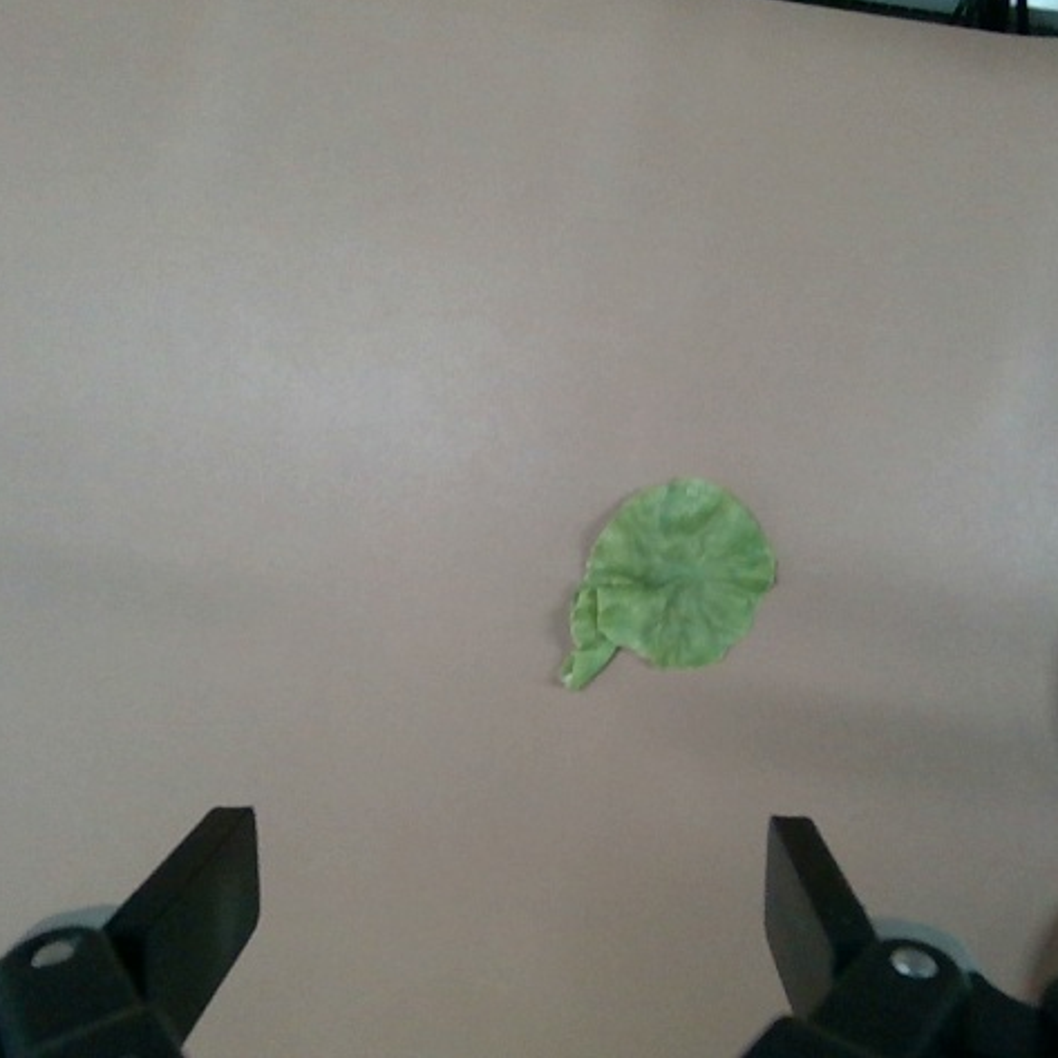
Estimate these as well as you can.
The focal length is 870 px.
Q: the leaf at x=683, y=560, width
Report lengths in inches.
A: 4.7 inches.
